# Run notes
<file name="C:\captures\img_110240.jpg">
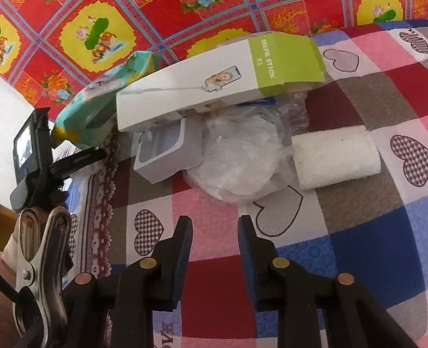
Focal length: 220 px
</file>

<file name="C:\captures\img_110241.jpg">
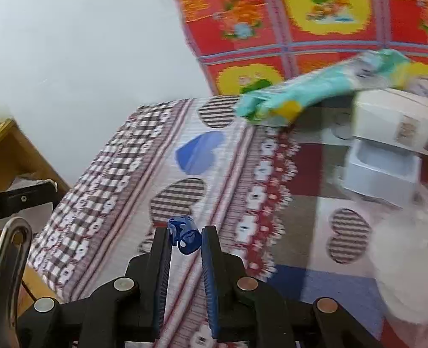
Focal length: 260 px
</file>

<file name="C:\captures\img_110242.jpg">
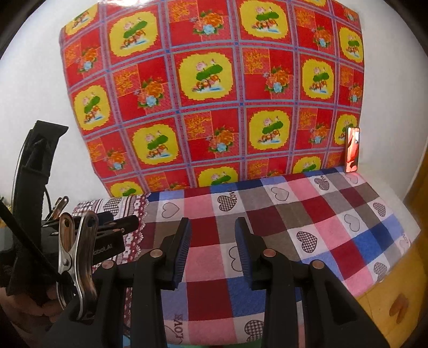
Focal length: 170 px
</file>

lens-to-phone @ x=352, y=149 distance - 41.6 centimeters
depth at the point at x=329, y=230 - 30.1 centimeters
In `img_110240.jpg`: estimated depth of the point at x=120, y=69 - 22.1 centimeters
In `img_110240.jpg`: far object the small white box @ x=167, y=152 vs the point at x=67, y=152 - The point at x=67, y=152
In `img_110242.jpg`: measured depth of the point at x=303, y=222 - 33.5 centimeters
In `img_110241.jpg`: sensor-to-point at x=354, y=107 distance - 21.7 centimeters
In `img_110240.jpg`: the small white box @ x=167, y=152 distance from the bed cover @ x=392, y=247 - 22.6 centimeters
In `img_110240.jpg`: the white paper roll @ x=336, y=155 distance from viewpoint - 16.5 centimeters
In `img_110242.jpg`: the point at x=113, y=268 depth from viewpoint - 6.4 centimeters
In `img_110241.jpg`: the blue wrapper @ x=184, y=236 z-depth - 12.6 centimeters
